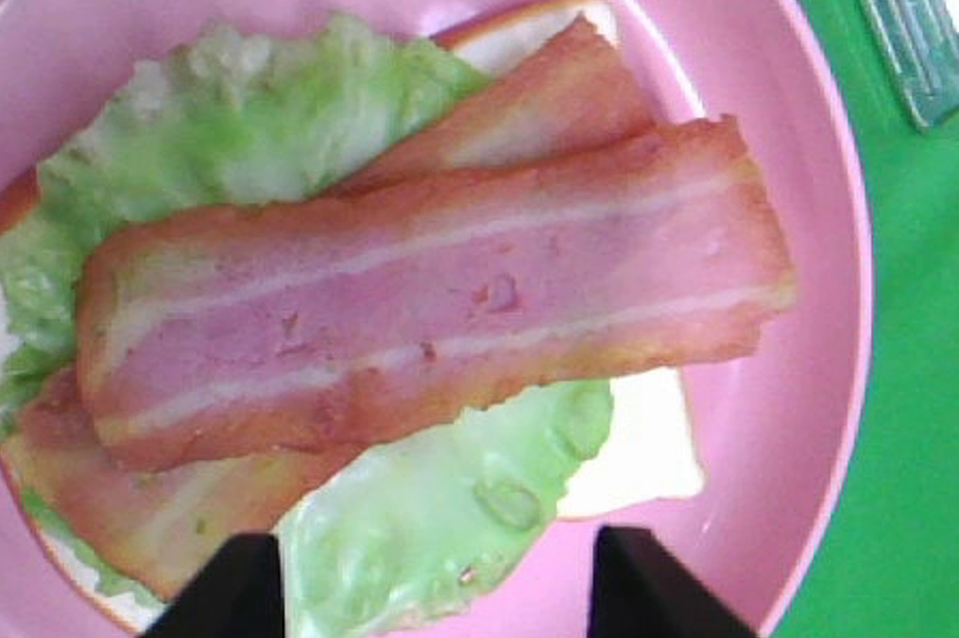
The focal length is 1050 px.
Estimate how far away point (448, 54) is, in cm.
19.2
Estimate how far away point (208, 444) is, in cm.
17.9
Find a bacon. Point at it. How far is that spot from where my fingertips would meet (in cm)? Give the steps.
Where the fingertips would meet: at (432, 605), depth ≈ 12.1 cm
Bacon: at (324, 322), depth ≈ 18.2 cm
Ahead = object depth - fingertip depth = 18.2 - 12.1 = 6.1 cm
Right of the fingertips ≈ -1.9 cm
Down from the fingertips ≈ -3.3 cm
Distance = √(ahead² + right² + down²) = √(6.1² + (-1.9)² + (-3.3)²) = 7.2 cm
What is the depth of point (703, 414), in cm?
23.9
